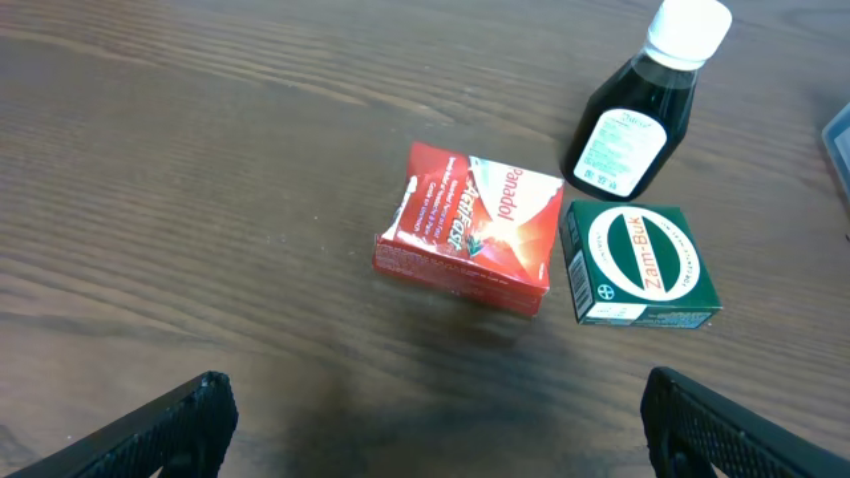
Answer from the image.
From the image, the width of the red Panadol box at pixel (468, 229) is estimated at 7.7 cm.
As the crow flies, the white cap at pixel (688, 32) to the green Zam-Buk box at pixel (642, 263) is 10.6 cm.
